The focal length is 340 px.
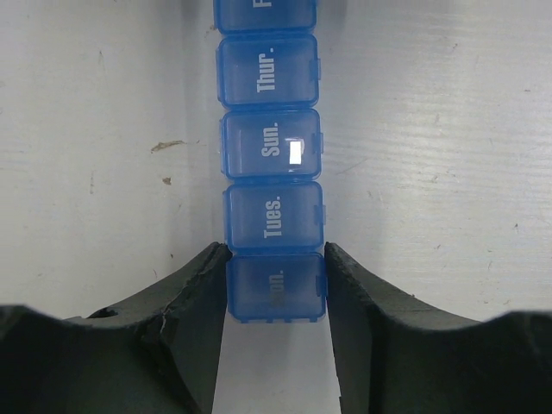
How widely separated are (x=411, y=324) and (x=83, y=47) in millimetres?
177

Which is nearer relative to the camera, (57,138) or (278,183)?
(278,183)

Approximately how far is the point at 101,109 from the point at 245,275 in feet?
0.339

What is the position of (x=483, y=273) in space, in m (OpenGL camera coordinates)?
(0.095, -0.029, -0.154)

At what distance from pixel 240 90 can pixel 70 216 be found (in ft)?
0.338

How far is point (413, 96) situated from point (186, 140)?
0.343ft

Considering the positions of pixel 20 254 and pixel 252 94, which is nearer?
pixel 252 94

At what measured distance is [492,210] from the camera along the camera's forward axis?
0.152 meters

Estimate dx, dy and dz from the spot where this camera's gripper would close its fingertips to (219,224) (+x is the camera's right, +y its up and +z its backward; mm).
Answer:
(-27, 11, -9)

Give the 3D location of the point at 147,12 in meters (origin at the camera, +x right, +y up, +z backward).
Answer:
(-0.059, 0.091, -0.153)

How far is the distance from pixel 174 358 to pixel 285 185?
78 mm

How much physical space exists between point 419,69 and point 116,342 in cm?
15.6

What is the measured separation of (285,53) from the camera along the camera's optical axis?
130mm

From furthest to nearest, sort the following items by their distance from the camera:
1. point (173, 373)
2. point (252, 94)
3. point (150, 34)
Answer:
point (150, 34), point (252, 94), point (173, 373)

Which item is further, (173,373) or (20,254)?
(20,254)

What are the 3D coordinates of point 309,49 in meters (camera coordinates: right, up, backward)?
(0.013, 0.062, -0.130)

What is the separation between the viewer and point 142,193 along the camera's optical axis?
159 mm

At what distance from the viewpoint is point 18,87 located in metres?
0.158

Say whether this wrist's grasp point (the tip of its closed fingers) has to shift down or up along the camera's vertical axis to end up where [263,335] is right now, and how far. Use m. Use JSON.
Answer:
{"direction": "down", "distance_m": 0.042}

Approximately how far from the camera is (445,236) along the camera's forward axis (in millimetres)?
154

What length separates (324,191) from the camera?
15.5cm

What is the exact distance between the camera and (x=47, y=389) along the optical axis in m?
0.039

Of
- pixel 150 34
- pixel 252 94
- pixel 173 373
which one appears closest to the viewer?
pixel 173 373

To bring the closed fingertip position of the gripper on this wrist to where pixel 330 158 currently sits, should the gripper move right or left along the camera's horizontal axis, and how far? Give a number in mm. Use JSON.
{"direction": "right", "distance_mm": 25}

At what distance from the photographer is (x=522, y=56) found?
0.482 ft

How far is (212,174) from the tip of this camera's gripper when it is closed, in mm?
46

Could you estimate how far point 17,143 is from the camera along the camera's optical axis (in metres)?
0.160
